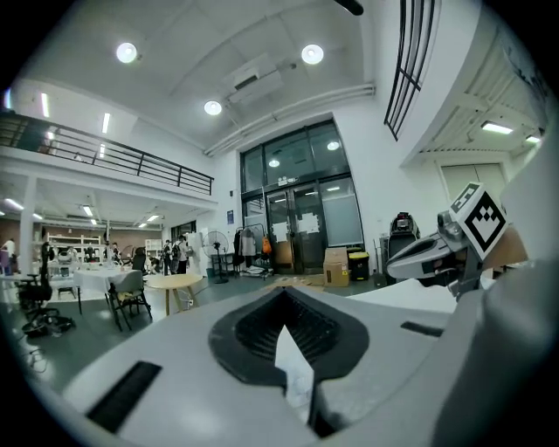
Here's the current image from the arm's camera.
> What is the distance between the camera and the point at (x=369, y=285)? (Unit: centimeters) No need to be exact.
Depth: 214 cm.
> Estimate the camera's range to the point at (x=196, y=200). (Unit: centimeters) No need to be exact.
The depth is 393 cm.
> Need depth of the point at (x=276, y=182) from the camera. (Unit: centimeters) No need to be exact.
Depth: 409 cm.
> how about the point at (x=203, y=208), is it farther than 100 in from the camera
yes
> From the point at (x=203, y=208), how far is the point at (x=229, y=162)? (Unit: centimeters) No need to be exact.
Straight line: 192 cm.
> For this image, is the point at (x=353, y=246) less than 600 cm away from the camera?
yes
